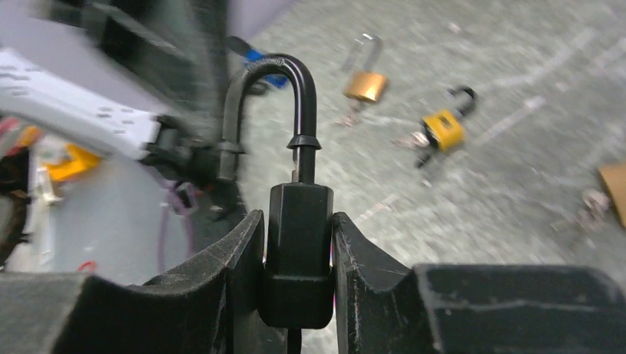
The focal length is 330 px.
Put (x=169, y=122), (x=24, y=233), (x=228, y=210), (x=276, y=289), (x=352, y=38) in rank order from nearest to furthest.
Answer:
(x=276, y=289)
(x=169, y=122)
(x=228, y=210)
(x=352, y=38)
(x=24, y=233)

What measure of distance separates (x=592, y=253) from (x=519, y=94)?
20.9cm

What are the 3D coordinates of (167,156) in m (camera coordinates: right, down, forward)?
(-0.218, -0.031, 0.497)

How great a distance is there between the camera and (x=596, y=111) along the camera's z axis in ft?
1.247

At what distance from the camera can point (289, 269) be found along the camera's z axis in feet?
0.393

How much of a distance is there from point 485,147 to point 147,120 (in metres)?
0.472

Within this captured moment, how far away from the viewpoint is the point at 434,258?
39.8cm

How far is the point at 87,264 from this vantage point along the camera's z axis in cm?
68.7

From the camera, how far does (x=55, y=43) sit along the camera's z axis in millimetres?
621

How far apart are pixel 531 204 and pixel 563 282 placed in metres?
0.407

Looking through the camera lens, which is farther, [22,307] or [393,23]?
[393,23]

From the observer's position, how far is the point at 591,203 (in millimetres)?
344

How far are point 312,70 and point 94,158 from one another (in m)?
0.587

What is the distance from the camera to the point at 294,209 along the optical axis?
12.4 centimetres

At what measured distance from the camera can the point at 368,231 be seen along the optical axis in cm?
44.7

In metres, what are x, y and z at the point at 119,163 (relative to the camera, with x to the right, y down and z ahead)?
(-0.454, -0.032, 0.778)

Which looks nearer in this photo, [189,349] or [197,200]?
[189,349]
